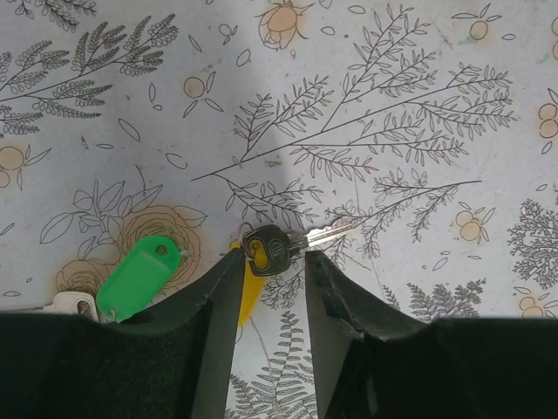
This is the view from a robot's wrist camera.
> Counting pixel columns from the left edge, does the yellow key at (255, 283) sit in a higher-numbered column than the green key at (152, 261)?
yes
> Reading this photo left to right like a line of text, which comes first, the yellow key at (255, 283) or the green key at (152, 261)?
the green key
